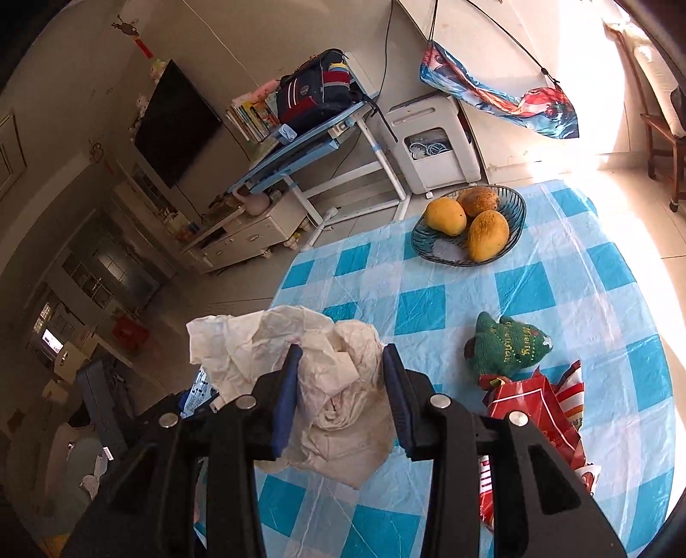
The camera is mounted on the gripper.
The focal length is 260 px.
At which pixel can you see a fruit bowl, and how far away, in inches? <517, 215>, 9.6 inches
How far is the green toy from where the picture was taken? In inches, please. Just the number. 6.5
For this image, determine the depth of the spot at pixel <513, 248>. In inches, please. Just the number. 9.6
